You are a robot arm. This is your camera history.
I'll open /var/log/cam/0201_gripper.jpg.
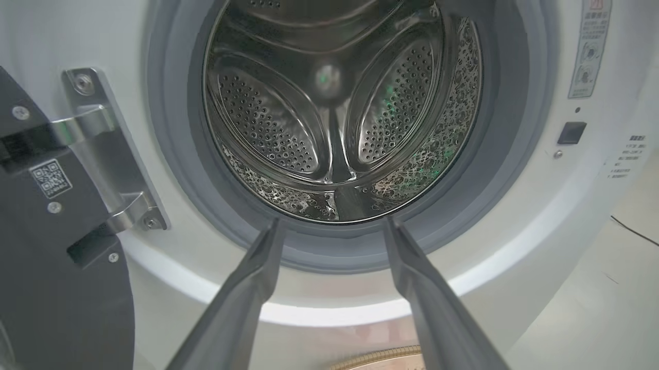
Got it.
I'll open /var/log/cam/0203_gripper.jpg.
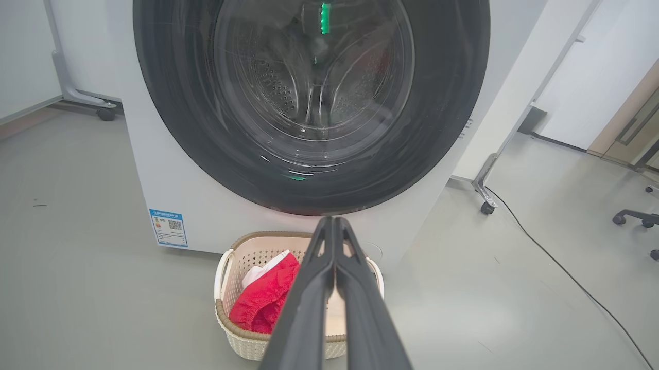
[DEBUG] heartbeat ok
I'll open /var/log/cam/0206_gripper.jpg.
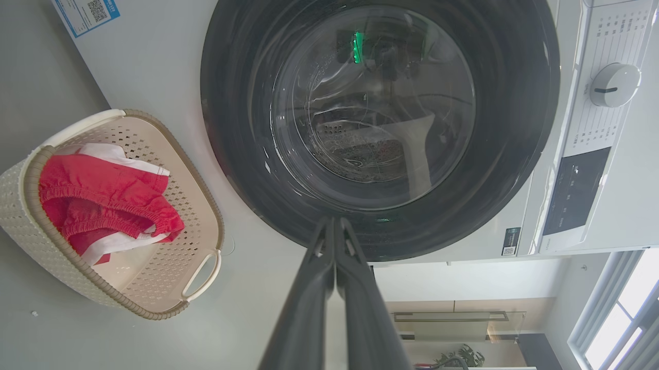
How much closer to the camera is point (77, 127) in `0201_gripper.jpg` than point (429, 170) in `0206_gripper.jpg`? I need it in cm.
23.8
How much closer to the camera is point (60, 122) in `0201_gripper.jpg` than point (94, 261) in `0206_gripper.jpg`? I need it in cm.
14.1
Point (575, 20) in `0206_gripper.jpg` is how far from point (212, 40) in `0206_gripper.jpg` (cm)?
42.4
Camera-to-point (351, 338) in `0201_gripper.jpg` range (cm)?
33.7
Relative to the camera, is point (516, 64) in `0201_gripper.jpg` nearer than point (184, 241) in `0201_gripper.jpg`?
Yes
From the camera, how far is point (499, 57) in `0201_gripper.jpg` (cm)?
20.5
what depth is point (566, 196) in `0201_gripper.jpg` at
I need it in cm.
24.8
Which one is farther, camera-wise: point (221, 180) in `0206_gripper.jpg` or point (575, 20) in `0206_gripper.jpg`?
point (221, 180) in `0206_gripper.jpg`
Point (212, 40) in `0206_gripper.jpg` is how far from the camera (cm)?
30.0
